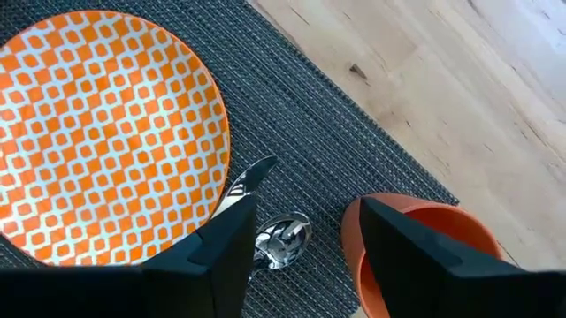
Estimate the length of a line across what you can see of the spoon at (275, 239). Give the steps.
Actual size: about 4.4 cm
Edges: (269, 219), (284, 266)
Size in pixels = sqrt((284 - 269)^2 + (266 - 219)^2) = 49 px
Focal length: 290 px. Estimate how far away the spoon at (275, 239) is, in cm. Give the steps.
Depth = focal length * actual size / size in pixels = 290 * 4.4 / 49 = 26.0 cm
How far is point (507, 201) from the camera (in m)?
0.26
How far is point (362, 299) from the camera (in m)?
0.16
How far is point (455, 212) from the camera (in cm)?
15.2
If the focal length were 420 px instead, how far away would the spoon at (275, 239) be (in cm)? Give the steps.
Depth = focal length * actual size / size in pixels = 420 * 4.4 / 49 = 37.7 cm
